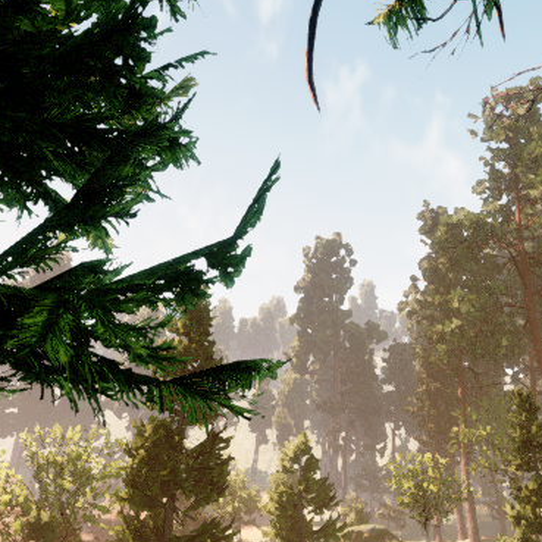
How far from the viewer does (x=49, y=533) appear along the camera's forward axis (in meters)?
30.7

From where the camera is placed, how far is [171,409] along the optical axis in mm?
3913

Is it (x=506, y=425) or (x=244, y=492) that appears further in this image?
(x=244, y=492)

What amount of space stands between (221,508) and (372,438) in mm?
31486

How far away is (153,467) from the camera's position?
30.3 metres

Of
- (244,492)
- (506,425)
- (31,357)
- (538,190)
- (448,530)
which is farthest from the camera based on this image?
(448,530)

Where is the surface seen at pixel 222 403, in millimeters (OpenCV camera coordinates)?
(-311, 912, 3264)

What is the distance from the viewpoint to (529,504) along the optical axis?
102ft

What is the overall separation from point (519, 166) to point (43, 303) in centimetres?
5912

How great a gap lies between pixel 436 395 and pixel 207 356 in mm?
40909

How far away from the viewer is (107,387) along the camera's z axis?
13.6 feet

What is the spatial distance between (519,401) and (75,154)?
37.0 m

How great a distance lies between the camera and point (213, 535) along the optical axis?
29.3 m

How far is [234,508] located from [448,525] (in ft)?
142

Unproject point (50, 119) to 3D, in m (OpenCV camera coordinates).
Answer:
(-1.84, -1.28, 4.23)

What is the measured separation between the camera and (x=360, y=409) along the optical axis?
7802cm

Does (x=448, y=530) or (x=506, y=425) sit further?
(x=448, y=530)

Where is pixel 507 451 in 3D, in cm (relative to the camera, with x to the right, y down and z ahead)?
(2535, 1932, 4750)

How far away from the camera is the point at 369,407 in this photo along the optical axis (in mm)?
77811

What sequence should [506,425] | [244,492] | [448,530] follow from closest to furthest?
1. [506,425]
2. [244,492]
3. [448,530]

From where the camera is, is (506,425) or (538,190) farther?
(506,425)

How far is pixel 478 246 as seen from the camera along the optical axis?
169 feet

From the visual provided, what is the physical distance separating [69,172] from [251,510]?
67571 mm
